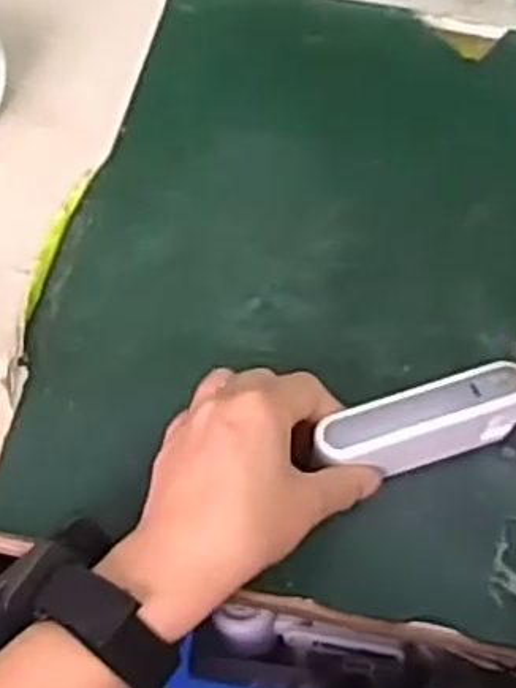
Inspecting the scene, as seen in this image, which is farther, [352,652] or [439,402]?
[352,652]

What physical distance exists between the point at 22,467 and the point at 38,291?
10.1 centimetres

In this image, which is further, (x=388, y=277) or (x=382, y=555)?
(x=388, y=277)

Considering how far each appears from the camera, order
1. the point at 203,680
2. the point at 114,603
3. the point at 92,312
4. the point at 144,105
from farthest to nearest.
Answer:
the point at 203,680 → the point at 144,105 → the point at 92,312 → the point at 114,603

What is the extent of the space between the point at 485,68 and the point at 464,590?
0.350 meters

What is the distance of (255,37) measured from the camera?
25.51 inches

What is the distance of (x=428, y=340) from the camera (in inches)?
20.68

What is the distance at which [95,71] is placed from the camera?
2.058 ft

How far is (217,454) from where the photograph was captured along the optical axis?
402 millimetres

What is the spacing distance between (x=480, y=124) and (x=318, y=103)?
97 mm

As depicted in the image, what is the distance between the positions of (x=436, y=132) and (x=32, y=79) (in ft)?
0.800

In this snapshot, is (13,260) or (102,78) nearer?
(13,260)

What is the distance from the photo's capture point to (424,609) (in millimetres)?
443

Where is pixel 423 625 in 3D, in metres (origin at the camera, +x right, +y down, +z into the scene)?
(0.075, 0.128, 0.443)

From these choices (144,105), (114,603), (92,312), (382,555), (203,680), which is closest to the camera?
(114,603)

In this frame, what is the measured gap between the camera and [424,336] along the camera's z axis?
52.6cm

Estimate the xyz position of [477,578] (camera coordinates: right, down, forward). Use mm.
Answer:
(102, 108, 455)

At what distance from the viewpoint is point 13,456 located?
1.555ft

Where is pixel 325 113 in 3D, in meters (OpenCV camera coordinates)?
(0.040, -0.136, 0.620)

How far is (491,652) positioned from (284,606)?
96 mm

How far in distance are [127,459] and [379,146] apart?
0.824 feet

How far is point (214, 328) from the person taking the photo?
0.529 meters

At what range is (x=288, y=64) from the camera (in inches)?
25.06
